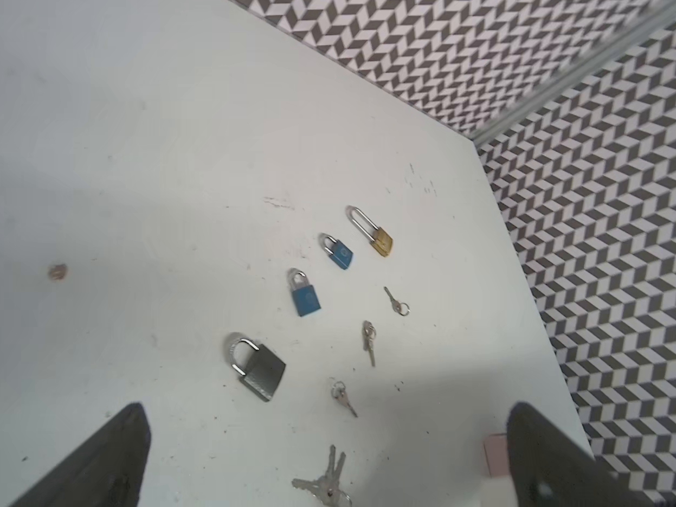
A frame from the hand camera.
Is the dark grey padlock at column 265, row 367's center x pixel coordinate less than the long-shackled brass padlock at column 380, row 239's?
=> yes
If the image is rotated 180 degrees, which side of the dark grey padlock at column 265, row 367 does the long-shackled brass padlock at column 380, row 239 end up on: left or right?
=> left
